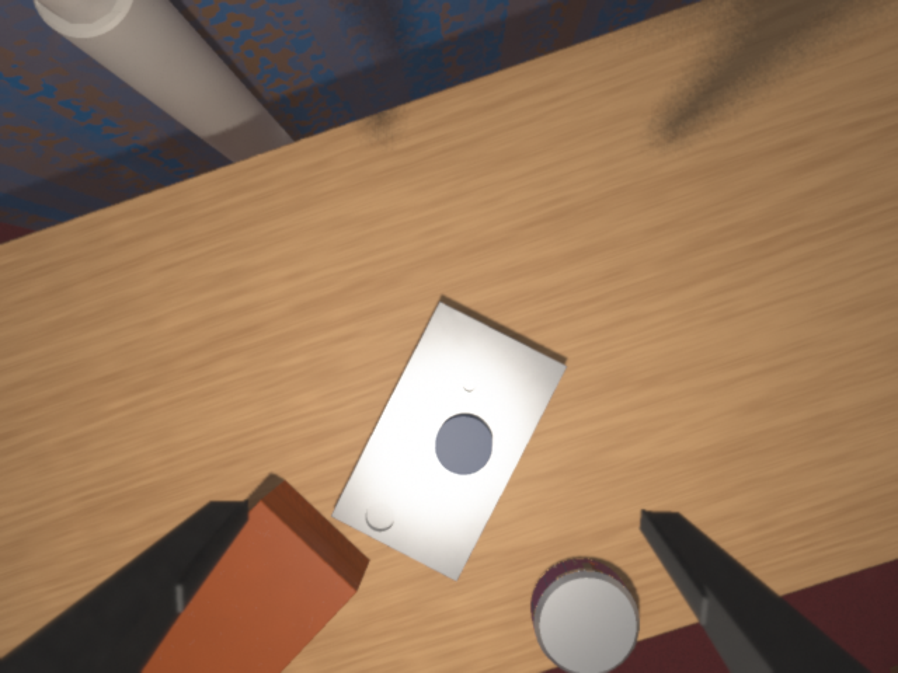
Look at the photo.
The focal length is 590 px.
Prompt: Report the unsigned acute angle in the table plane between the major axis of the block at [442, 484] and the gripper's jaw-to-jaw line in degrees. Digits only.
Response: 64

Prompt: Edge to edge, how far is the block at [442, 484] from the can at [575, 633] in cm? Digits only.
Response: 6.4

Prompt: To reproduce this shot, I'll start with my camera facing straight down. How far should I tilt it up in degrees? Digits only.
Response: 2

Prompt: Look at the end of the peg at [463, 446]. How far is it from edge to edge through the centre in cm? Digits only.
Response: 4.8

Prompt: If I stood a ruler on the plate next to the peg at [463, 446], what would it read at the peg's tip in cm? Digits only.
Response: 1.3

